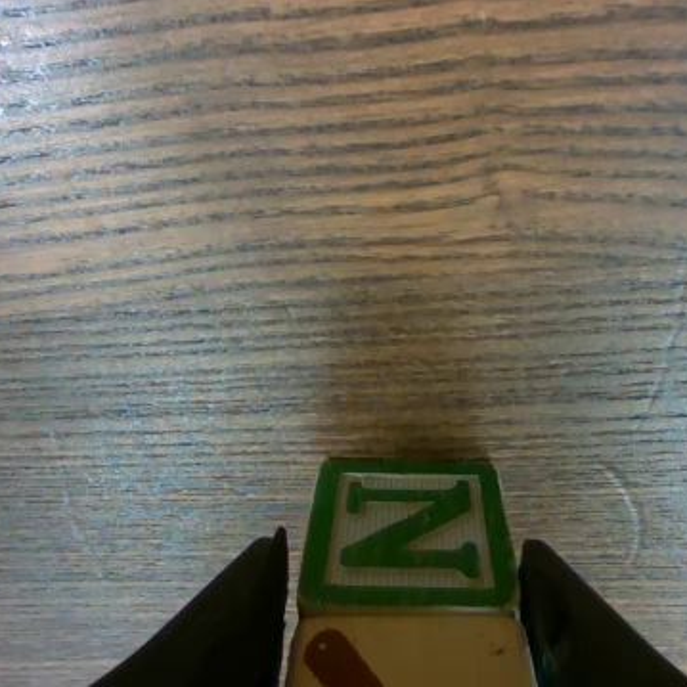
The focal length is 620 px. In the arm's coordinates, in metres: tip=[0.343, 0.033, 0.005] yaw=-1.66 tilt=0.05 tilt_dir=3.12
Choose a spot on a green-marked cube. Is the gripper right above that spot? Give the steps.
Green-marked cube: at (410, 550)
Spot straight below the gripper: (400, 495)
Offset right in the picture ≈ 0.001 m
Offset up in the picture ≈ 0.012 m, after correcting for the viewing angle (in raw pixels, the point is below the landing spot)
Picture right, in the arm's axes = (cos(yaw), sin(yaw)) = (cos(-1.66), sin(-1.66)) = (-0.089, -0.996)
Picture up, in the arm's axes = (-sin(yaw), cos(yaw)) = (0.996, -0.089)
Move = offset right × picture right + offset up × picture up = 0.001 × (-0.089, -0.996) + 0.012 × (0.996, -0.089) = (0.012, -0.002) m
Target = tip + move = (0.343, 0.033) + (0.012, -0.002) = (0.355, 0.031) m
Length of the move = √(0.012² + (-0.002)²) = 0.012 m
Lined up (within 0.02 m)? 0.012 < 0.02, so yes
